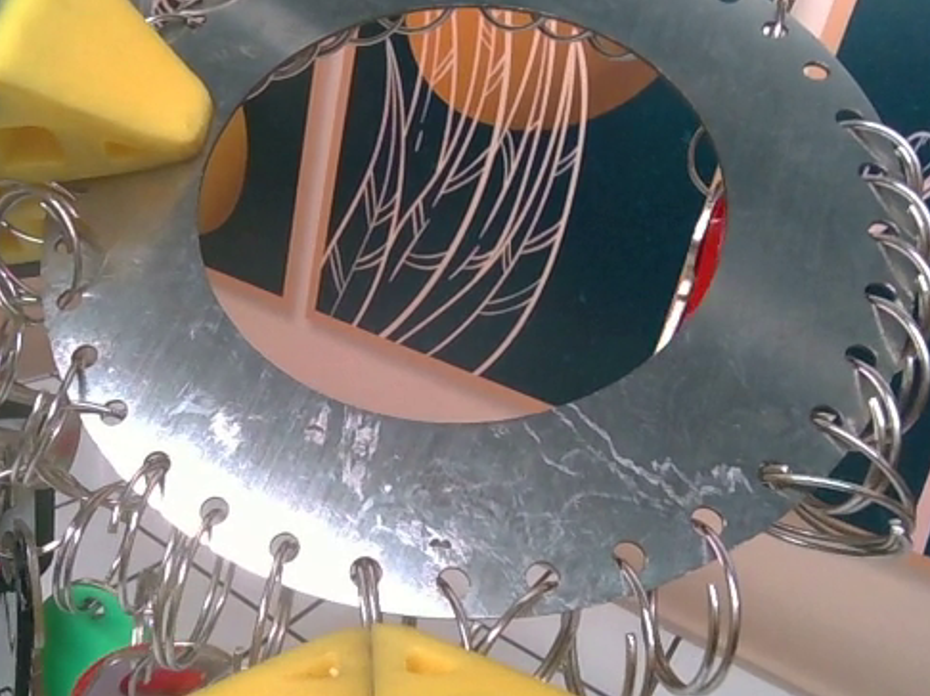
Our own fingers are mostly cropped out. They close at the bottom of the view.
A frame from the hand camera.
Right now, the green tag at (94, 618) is 57 millimeters from the gripper tips.
